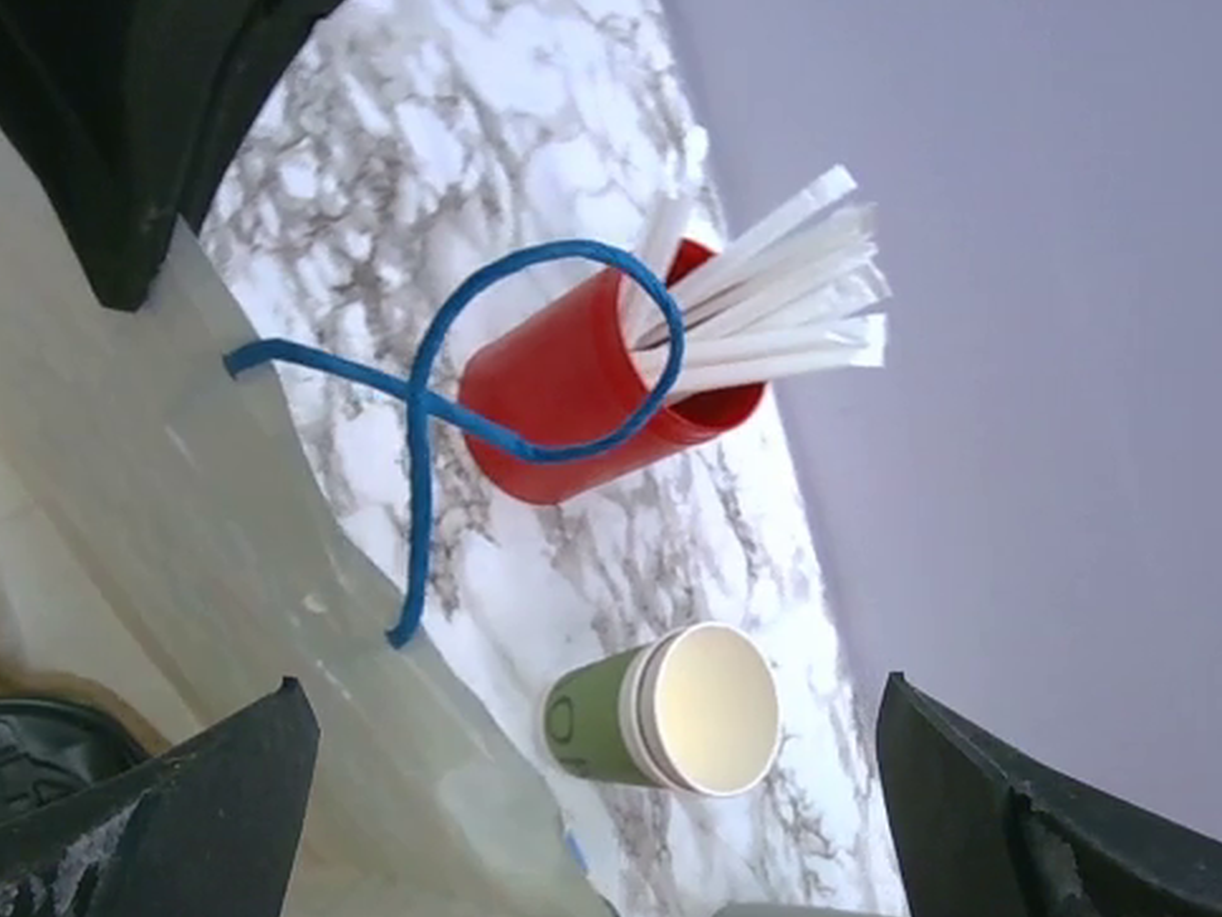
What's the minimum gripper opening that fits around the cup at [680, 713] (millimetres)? 72 millimetres
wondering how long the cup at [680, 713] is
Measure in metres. 0.132 metres
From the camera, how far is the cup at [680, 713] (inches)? 19.3 inches
